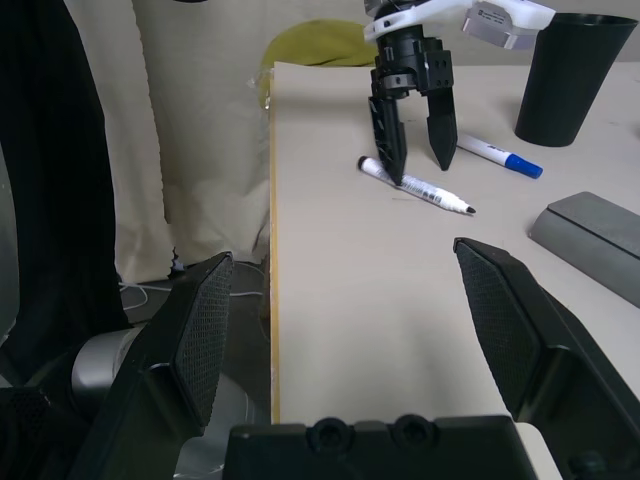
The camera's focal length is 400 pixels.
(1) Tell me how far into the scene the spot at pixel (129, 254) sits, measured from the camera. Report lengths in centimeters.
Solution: Approximately 131.7 cm.
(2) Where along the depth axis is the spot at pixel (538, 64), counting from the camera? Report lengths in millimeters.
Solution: Approximately 395 mm.
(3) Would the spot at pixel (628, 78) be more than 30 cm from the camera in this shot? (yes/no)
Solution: Yes.
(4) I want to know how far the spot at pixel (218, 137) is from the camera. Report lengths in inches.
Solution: Approximately 48.6 in.
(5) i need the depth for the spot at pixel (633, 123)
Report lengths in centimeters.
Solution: Approximately 47.7 cm.
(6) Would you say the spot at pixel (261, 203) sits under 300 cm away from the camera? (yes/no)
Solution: Yes.
